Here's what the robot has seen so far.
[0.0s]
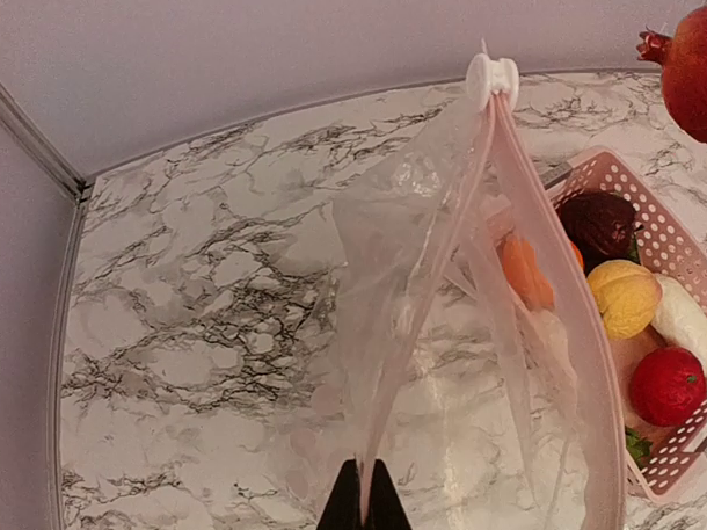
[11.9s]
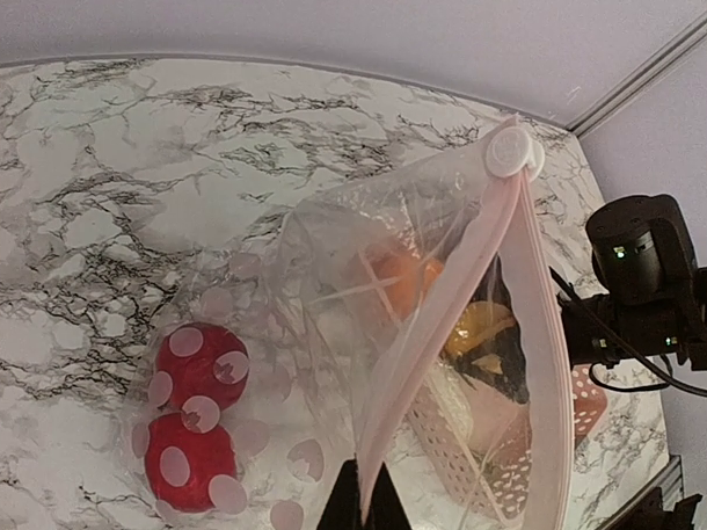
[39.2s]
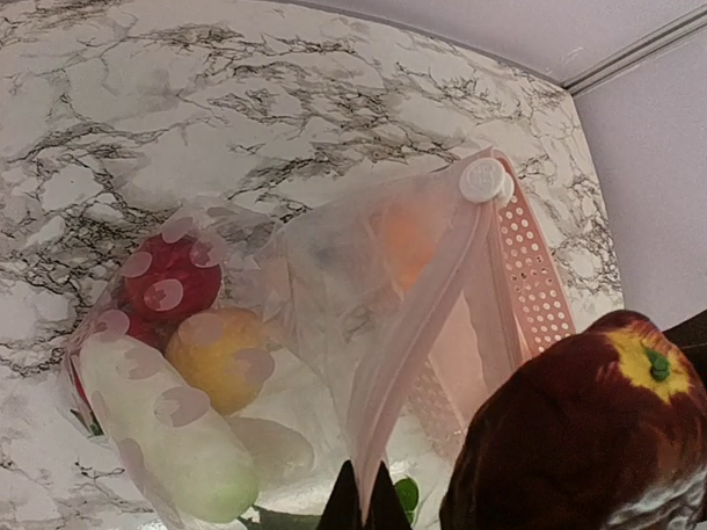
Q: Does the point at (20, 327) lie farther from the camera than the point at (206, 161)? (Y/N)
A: N
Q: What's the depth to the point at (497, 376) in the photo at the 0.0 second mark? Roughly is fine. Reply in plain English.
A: 0.34 m, roughly.
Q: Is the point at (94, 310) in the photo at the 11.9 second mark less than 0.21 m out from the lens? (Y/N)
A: N
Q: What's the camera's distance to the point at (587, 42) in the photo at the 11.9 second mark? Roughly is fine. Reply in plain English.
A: 0.51 m or so.
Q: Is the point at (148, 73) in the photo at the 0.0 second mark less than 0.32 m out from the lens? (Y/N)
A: N
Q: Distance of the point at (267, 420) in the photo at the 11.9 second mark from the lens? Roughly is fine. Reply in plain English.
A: 0.33 m from the camera.
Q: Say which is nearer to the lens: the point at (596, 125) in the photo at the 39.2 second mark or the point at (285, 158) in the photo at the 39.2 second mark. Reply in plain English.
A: The point at (285, 158) in the photo at the 39.2 second mark.
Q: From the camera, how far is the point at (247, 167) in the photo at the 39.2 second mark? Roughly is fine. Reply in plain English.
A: 0.35 m from the camera.
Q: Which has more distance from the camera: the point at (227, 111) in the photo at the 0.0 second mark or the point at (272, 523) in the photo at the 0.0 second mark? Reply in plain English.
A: It's the point at (227, 111) in the photo at the 0.0 second mark.
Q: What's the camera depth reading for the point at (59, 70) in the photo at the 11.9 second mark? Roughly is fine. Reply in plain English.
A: The point at (59, 70) in the photo at the 11.9 second mark sits about 0.35 m away.
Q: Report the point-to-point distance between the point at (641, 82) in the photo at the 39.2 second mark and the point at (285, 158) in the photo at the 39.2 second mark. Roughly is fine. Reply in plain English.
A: About 0.72 m.
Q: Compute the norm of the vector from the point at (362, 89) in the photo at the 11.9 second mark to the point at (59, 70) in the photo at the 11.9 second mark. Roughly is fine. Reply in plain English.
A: About 0.41 m apart.
